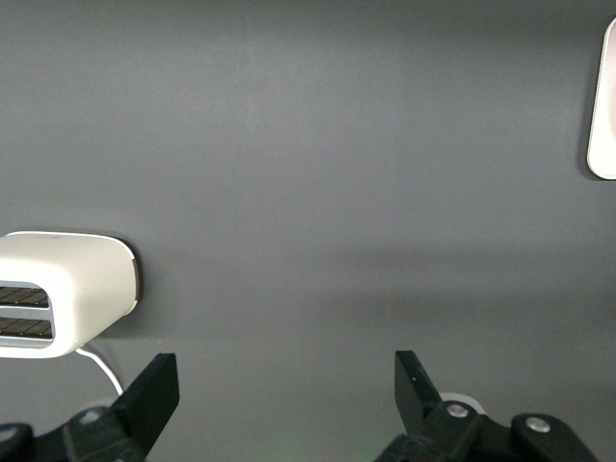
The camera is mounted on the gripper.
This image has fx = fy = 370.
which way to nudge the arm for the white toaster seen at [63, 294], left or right left
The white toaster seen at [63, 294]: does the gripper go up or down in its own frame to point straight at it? down
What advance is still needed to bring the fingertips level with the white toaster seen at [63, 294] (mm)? 291 mm
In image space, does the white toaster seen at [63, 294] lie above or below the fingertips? above
